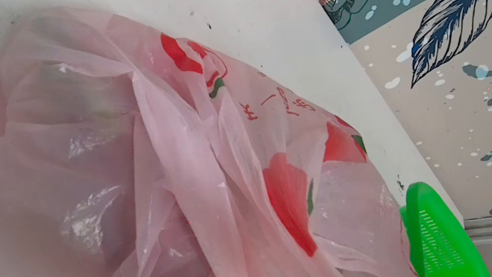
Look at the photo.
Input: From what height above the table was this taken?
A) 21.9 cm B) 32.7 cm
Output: A
